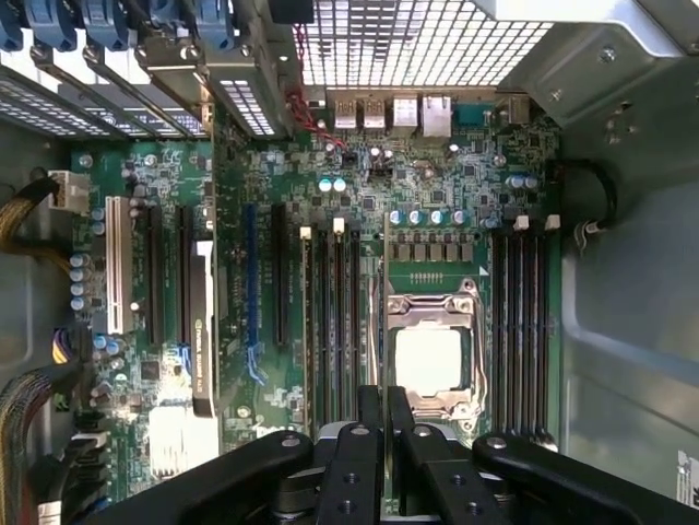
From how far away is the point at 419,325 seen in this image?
27.9 cm

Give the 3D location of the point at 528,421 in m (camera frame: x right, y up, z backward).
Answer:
(0.120, -0.103, -0.285)

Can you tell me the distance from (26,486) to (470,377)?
251 millimetres

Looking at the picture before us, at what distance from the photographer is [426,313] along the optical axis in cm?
27.9

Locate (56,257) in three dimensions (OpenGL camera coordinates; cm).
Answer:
(-18.2, 0.6, -26.5)

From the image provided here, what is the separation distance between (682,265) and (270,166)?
22.7cm

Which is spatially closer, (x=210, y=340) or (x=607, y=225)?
(x=210, y=340)

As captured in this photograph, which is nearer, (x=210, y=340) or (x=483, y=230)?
(x=210, y=340)

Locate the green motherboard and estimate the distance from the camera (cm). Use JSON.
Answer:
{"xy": [273, 164], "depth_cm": 28.1}

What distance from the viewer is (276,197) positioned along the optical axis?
0.923 feet

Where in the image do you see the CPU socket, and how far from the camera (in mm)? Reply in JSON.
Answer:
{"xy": [427, 362], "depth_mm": 278}

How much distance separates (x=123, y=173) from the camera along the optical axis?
0.269 meters

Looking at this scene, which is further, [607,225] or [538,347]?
[538,347]

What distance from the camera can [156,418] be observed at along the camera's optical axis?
27.4 cm

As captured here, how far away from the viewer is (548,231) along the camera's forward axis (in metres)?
0.272

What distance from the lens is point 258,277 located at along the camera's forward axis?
28.2cm

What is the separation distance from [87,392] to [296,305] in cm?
14.4

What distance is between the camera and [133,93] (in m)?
0.203

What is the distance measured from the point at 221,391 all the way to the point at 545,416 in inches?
8.33
